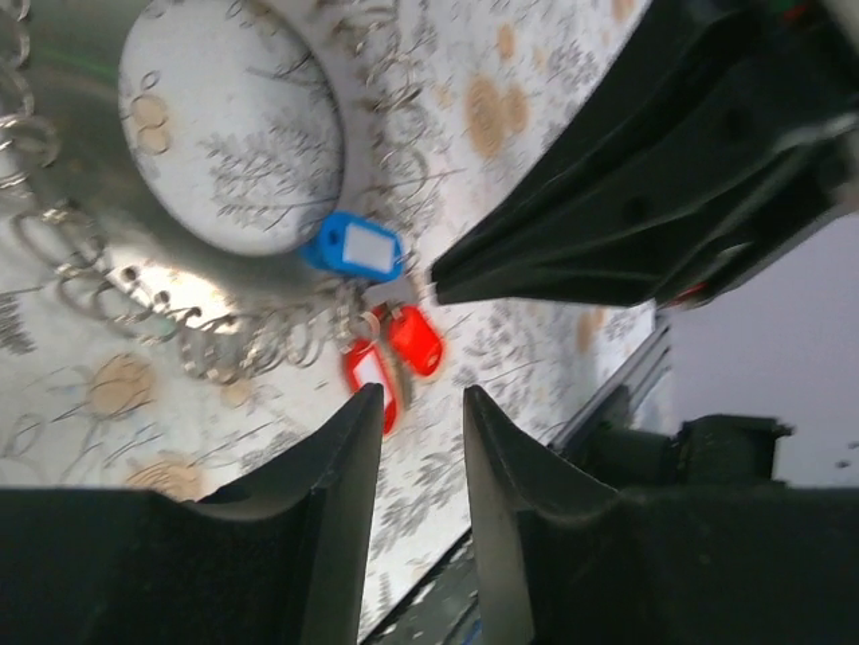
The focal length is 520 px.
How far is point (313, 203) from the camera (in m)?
0.204
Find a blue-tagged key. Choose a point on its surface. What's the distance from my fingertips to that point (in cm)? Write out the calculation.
Where the fingertips would meet: at (419, 395), depth ~ 14.9 cm
Blue-tagged key: at (350, 245), depth ~ 20.6 cm
Ahead = object depth - fingertip depth = 20.6 - 14.9 = 5.7 cm
Right of the fingertips ~ -2.8 cm
Down from the fingertips ~ -5.2 cm
Distance = sqrt(ahead**2 + right**2 + down**2) = sqrt(5.7**2 + (-2.8)**2 + (-5.2)**2) = 8.2 cm
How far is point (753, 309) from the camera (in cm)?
64.9
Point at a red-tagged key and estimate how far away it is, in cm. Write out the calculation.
Location: (412, 336)
Opposite edges: (400, 357), (431, 326)
Apparent size = sqrt((431 - 400)**2 + (357 - 326)**2) = 44 px
Actual size ~ 2.1 cm
Distance from the camera = focal length * actual size / apparent size = 520 * 2.1 / 44 = 24.8 cm
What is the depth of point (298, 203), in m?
0.198
